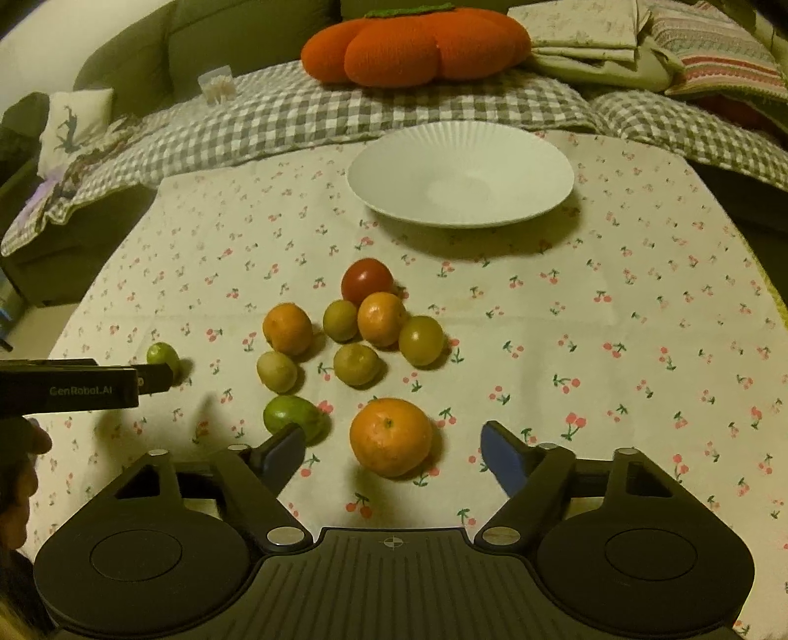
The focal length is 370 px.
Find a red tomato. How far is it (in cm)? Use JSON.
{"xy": [367, 279], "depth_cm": 24.8}
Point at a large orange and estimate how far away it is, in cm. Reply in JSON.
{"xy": [391, 436], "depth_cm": 17.5}
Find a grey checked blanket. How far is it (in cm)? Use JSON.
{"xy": [306, 113], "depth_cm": 44.0}
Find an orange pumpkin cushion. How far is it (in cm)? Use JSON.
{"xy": [416, 47], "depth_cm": 35.7}
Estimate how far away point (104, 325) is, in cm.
31.4
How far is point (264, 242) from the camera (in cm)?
34.3
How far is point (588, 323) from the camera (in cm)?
23.0
